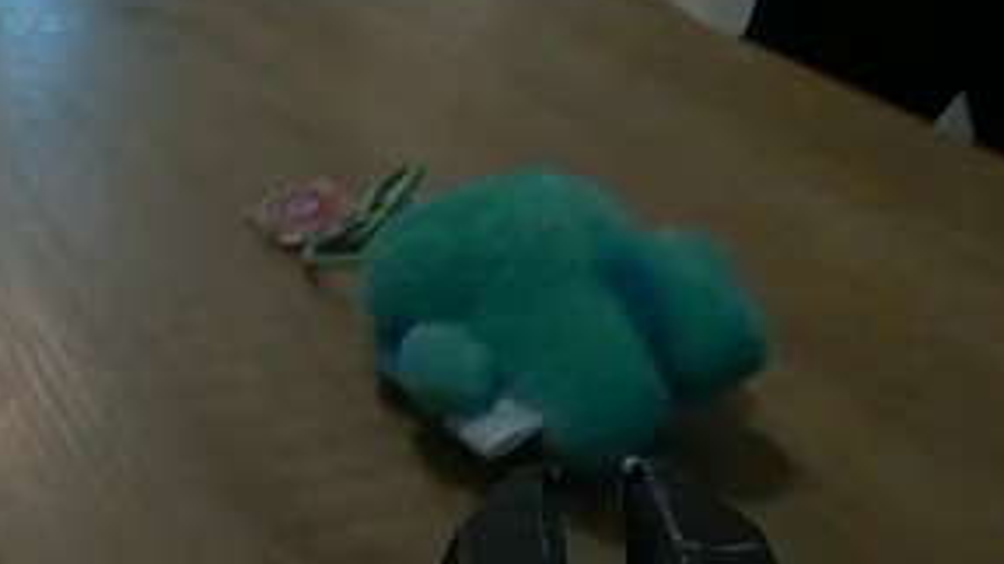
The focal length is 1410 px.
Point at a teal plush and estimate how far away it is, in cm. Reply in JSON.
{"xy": [554, 306], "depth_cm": 31.8}
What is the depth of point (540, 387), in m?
0.309
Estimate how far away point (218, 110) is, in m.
0.499
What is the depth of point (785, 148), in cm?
53.9
